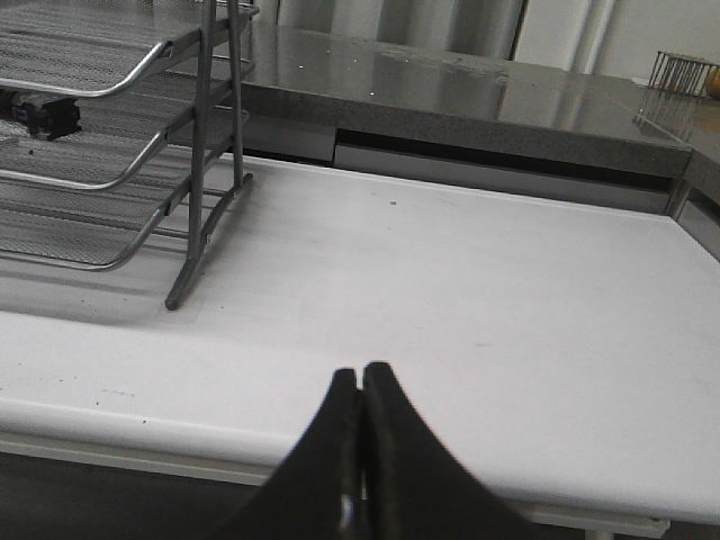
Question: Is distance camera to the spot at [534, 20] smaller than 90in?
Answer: yes

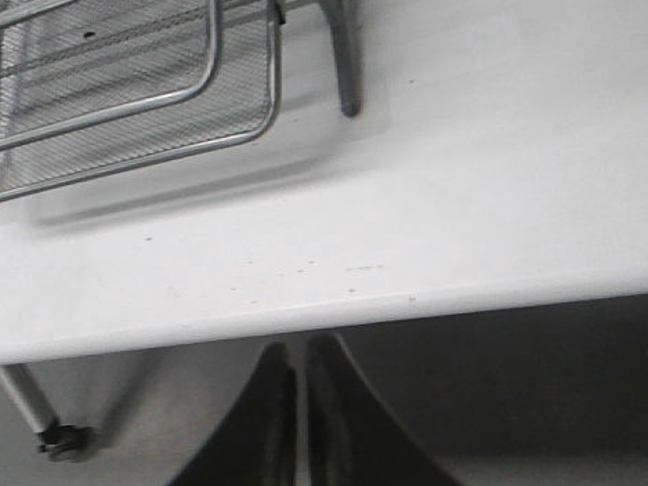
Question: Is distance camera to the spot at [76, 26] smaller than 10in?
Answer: no

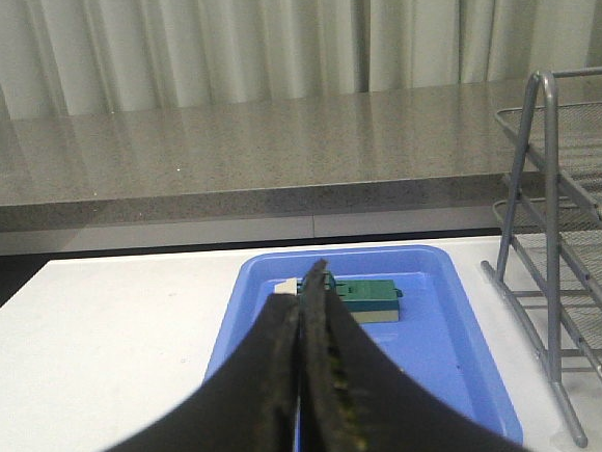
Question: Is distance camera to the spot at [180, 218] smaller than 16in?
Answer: no

